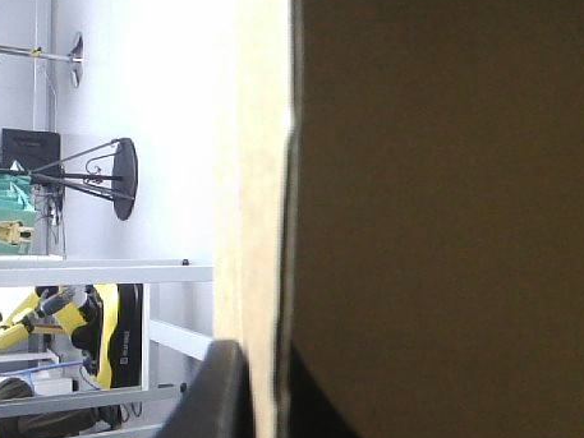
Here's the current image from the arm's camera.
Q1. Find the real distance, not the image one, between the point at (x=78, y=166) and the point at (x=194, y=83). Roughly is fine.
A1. 1.8 meters

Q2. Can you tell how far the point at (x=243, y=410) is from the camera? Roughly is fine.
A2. 0.1 meters

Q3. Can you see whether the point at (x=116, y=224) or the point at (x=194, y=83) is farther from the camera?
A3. The point at (x=116, y=224)

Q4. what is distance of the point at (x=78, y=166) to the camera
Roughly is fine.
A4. 4.1 meters

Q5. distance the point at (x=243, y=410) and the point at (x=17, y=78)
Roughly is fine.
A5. 4.9 meters

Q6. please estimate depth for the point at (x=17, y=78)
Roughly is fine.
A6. 4.5 meters

